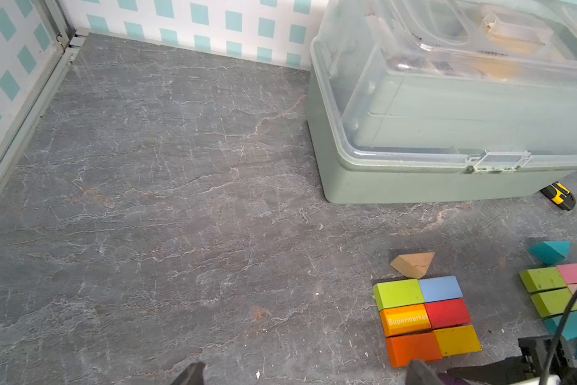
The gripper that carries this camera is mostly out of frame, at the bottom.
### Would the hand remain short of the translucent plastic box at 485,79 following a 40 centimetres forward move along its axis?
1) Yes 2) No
2)

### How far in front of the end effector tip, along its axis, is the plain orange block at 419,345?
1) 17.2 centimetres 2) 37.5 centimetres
1)

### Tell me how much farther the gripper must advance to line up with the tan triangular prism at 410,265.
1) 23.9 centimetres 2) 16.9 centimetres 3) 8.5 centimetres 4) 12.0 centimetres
1)

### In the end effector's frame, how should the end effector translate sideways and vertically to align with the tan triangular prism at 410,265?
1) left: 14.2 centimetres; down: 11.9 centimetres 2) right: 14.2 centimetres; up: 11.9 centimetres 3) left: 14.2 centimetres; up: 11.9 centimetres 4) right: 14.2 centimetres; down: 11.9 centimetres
4)

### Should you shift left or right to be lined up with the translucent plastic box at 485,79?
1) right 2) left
1)

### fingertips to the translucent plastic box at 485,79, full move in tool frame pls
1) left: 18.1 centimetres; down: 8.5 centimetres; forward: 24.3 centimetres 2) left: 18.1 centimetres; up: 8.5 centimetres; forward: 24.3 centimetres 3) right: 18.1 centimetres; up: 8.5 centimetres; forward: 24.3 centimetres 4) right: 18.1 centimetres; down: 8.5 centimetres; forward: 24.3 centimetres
3)

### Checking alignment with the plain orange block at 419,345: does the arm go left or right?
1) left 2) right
2)

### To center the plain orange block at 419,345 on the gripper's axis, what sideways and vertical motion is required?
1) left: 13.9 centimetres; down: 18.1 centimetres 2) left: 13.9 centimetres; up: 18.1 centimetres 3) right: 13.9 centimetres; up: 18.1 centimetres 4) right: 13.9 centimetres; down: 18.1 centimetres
4)

